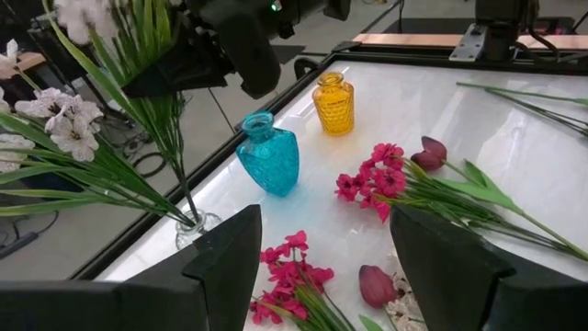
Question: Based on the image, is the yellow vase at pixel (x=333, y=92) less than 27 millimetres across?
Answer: No

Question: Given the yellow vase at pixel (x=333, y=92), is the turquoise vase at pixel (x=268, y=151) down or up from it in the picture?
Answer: Down

